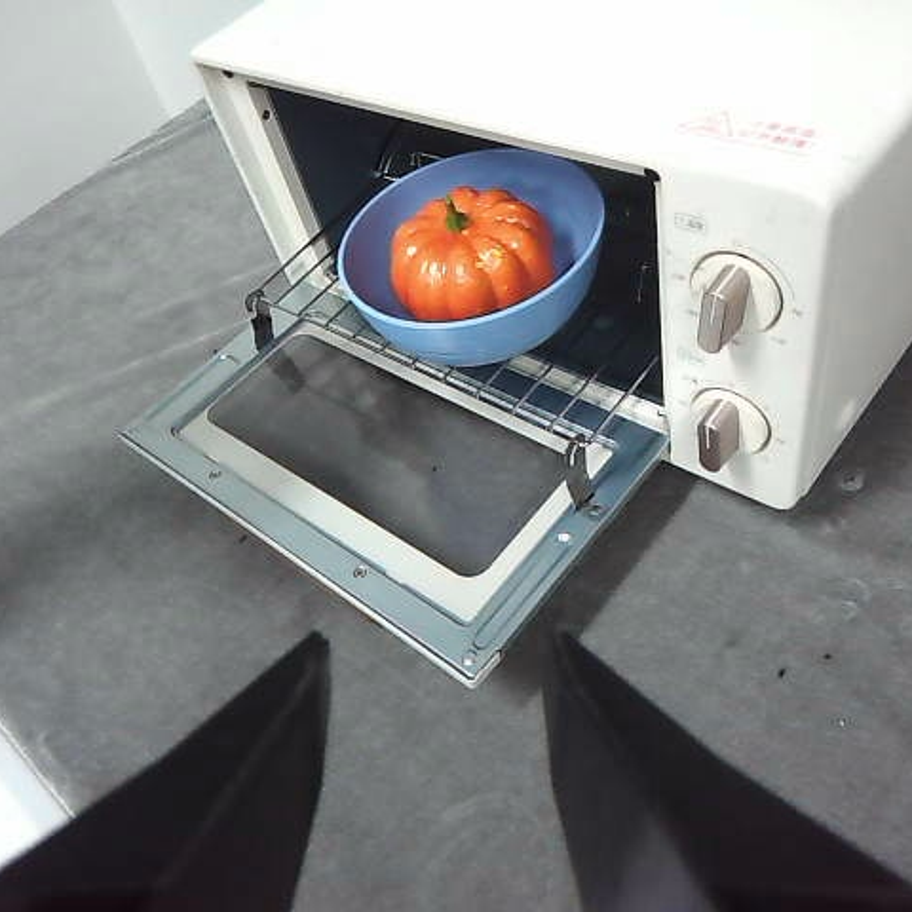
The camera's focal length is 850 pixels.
After img = np.fliplr(img), which side of the pumpkin at [470, 253] is the steamer at [835, 227] on, right or left?
A. right B. left
B. left

Suppose the image is rotated so its left edge becomes the top edge. Would the steamer at [835, 227] be above or below the pumpkin at [470, 253]?
A. below B. above
A. below

